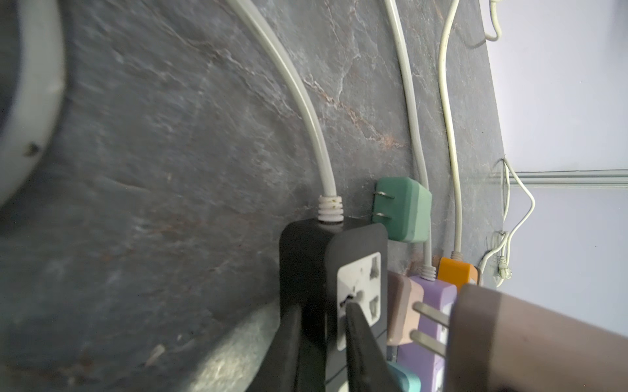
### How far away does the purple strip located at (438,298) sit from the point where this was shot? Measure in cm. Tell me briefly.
I'd say 18.3cm.

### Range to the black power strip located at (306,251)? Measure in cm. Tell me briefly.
I'd say 9.3cm.

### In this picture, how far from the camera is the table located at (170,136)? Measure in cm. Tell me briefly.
Looks like 7.6cm.

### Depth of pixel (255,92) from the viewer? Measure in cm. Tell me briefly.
Depth: 9.7cm.

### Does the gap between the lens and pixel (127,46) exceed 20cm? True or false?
false

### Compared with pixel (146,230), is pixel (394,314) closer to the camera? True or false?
false

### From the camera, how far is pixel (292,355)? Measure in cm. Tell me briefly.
I'd estimate 7.3cm.

